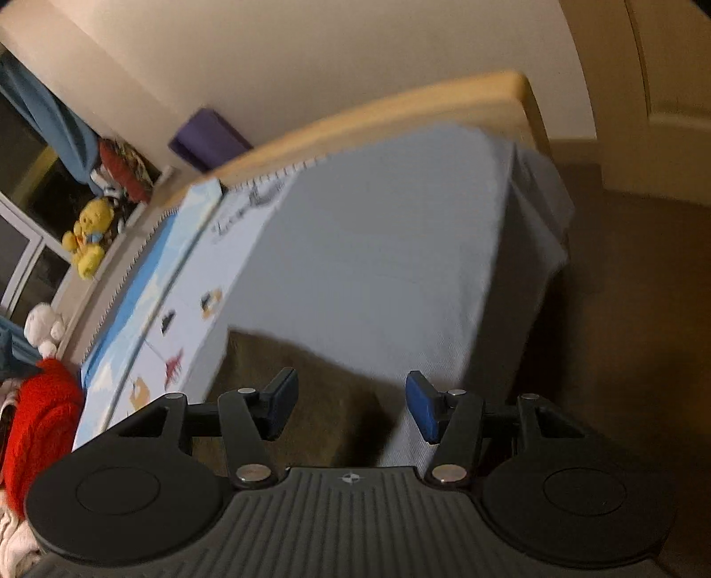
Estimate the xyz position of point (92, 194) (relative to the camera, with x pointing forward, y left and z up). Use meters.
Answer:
(1.591, 1.707, 0.689)

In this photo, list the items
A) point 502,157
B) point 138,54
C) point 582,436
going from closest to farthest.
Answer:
point 582,436, point 502,157, point 138,54

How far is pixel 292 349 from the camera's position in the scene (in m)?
0.323

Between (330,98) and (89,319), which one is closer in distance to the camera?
(330,98)

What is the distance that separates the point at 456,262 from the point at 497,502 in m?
0.243

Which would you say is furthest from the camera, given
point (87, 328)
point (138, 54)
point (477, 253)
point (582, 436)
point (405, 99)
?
point (87, 328)

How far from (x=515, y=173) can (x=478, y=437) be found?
31.9 cm

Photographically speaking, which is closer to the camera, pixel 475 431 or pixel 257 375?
pixel 475 431

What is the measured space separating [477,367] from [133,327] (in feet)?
2.881

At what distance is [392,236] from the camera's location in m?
0.335

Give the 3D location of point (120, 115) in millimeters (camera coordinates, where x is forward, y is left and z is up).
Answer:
(1048, 1055, 832)

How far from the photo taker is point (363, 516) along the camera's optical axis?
0.153 feet

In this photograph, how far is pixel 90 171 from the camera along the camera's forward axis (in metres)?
1.329

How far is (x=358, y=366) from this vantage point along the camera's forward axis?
0.275 metres

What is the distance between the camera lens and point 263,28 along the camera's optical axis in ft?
2.306

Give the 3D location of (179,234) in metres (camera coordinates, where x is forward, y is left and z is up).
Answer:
(0.857, 0.504, 0.189)

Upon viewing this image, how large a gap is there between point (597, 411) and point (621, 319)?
183 millimetres

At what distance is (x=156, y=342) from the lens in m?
0.604

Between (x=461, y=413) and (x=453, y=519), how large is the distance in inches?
1.54

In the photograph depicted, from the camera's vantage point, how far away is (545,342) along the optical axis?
55.8 cm

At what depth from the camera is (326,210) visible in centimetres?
43.9

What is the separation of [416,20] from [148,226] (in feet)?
4.405

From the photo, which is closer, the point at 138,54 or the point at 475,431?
the point at 475,431
